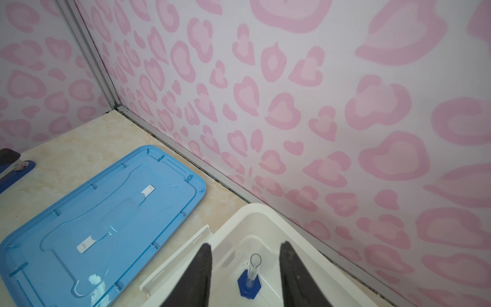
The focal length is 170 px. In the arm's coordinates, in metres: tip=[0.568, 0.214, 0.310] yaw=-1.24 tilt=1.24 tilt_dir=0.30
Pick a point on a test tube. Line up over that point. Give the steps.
Test tube: at (254, 265)
Where the gripper would land: (228, 306)
Error right in the image ≈ 0.039 m
Error up in the image ≈ 0.043 m
Image right, in the arm's axes = (cos(yaw), sin(yaw)) = (cos(-1.24), sin(-1.24)) = (0.325, -0.946)
Image up, in the arm's axes = (-sin(yaw), cos(yaw)) = (0.946, 0.325)
Move = error right · image right + error up · image up = 0.039 · (0.325, -0.946) + 0.043 · (0.946, 0.325) = (0.053, -0.023) m
Goal = tip + move = (0.568, 0.214) + (0.053, -0.023) = (0.621, 0.191) m
Distance to move = √(0.053² + (-0.023)²) = 0.058 m
Already lined up (within 0.02 m)? 0.058 ≥ 0.02, so no
